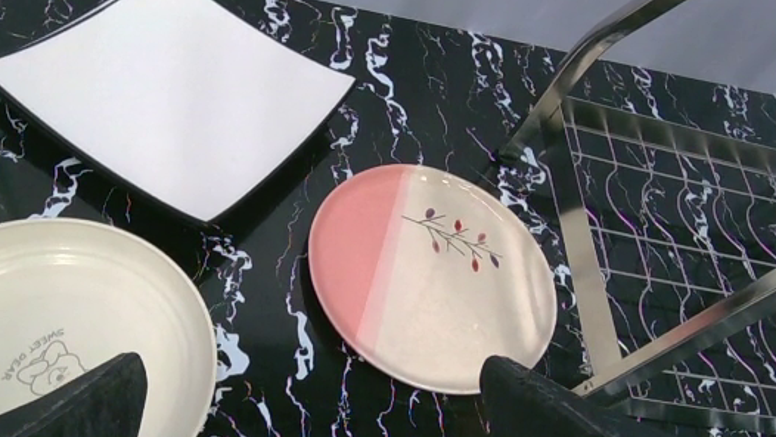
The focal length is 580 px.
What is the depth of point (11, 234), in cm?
36.0
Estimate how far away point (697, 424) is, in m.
0.462
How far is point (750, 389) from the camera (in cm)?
49.8
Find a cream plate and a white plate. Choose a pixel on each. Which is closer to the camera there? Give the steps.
Cream plate: pixel (430, 275), depth ≈ 46.1 cm
White plate: pixel (25, 304), depth ≈ 36.3 cm
Compare the depths: 36.3 < 46.1
Closer: white plate
